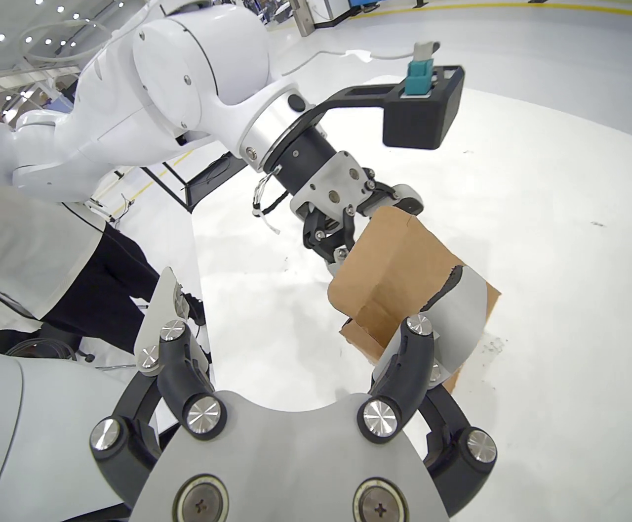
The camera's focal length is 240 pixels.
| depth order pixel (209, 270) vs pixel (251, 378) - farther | pixel (209, 270) |
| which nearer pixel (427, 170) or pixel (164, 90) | pixel (164, 90) |
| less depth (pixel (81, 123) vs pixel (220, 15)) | pixel (220, 15) |
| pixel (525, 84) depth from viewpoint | 114.0 centimeters |
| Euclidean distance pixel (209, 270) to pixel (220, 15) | 36.8 centimeters |
